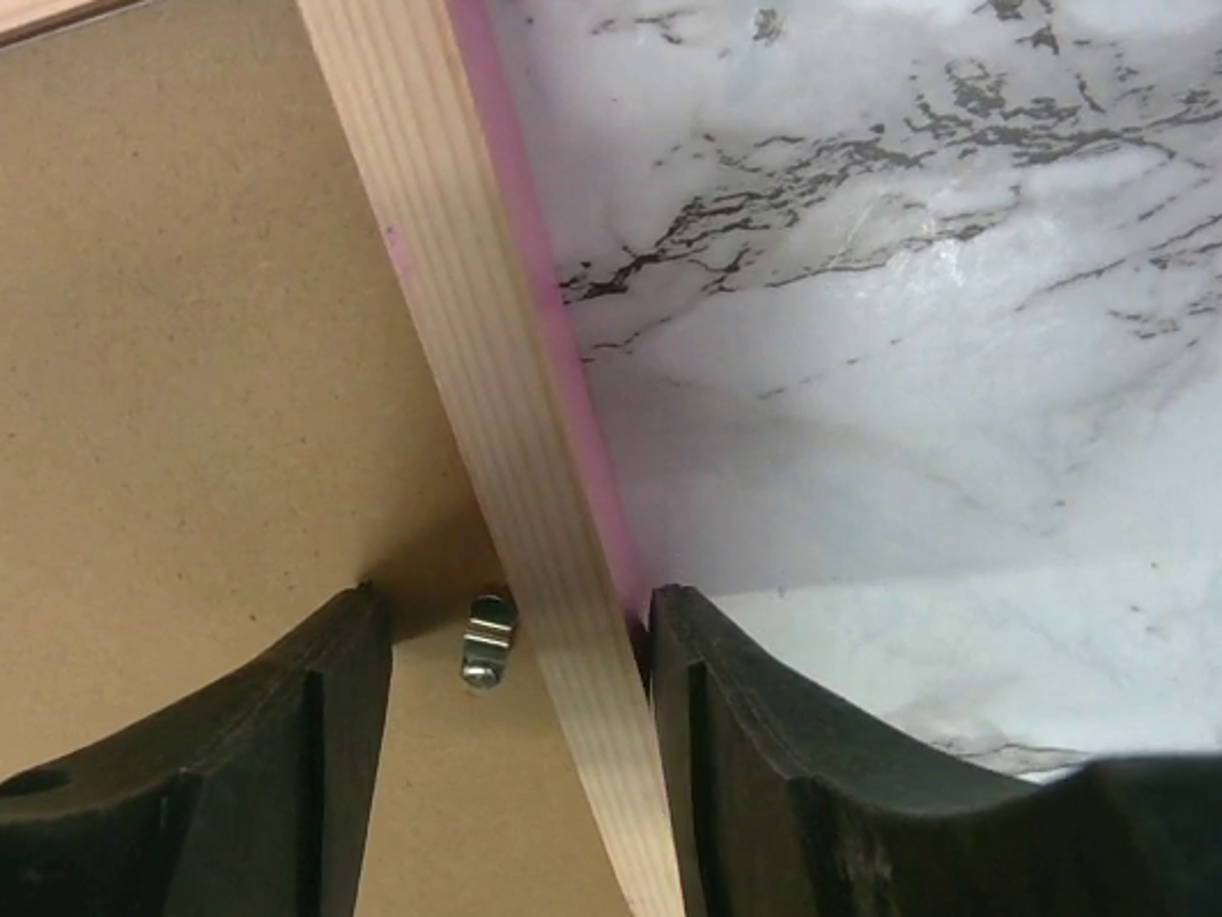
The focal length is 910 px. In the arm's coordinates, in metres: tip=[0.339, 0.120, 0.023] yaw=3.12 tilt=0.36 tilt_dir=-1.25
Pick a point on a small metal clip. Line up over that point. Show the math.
Small metal clip: pixel (492, 612)
Spot straight below the gripper: (520, 609)
Offset right in the picture ≈ -0.004 m
Offset up in the picture ≈ 0.001 m
Picture right, in the arm's axes = (cos(yaw), sin(yaw)) = (cos(3.12), sin(3.12)) = (-1.000, 0.022)
Picture up, in the arm's axes = (-sin(yaw), cos(yaw)) = (-0.022, -1.000)
Move = offset right × picture right + offset up × picture up = -0.004 × (-1.000, 0.022) + 0.001 × (-0.022, -1.000) = (0.004, -0.001) m
Target = tip + move = (0.339, 0.120) + (0.004, -0.001) = (0.343, 0.119) m
Distance to move = √(0.004² + (-0.001)²) = 0.004 m
Lined up to begin with (within 0.02 m)? 0.004 < 0.02, so yes
